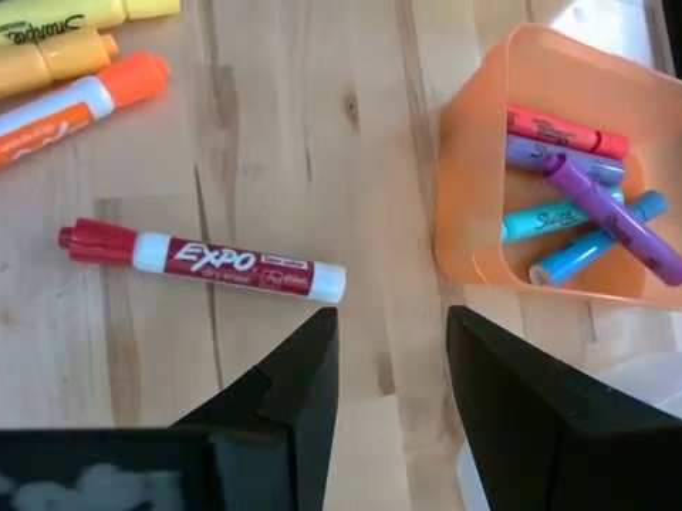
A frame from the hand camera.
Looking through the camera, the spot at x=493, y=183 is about 201 mm away.
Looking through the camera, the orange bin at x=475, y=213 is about 213 mm away.
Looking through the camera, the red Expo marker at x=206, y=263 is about 200 mm away.
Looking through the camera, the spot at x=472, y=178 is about 221 mm away.
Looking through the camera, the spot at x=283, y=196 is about 233 mm away.
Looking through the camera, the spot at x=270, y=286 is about 211 mm away.
